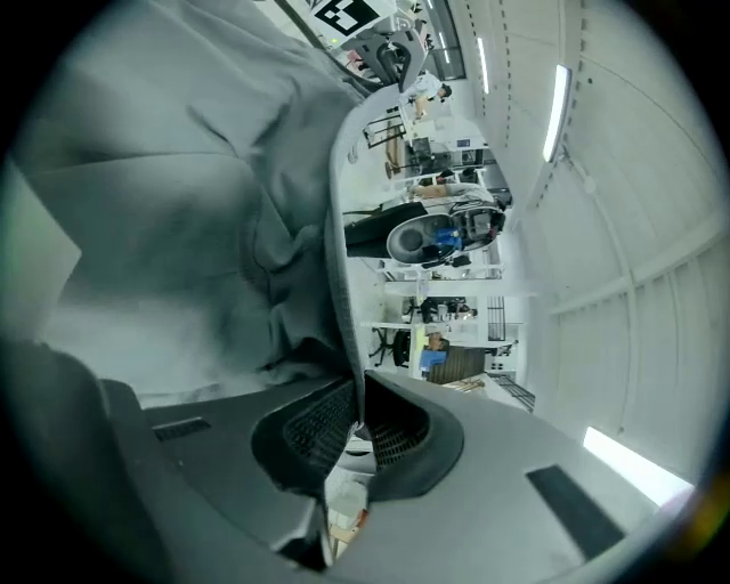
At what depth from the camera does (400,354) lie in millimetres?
2443

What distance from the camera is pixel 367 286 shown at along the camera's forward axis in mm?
2511

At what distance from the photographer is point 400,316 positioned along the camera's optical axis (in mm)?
3103

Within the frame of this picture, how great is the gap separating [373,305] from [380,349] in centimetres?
75.1

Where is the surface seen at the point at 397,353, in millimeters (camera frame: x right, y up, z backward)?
(482, -977, -2455)

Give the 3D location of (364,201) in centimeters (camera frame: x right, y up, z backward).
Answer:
(-1.3, 130.4, -242.8)

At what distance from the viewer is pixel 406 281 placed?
3193 millimetres

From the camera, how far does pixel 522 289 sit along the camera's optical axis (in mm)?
2170

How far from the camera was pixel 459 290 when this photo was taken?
2658 mm

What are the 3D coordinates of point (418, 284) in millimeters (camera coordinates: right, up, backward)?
(847, 52, -2689)

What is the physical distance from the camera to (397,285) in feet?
10.319

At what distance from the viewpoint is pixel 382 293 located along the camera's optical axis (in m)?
3.055

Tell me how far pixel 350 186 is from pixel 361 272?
1185mm

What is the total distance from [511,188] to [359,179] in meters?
3.183

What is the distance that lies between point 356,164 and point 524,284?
322.1 cm

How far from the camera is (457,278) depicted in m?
2.738
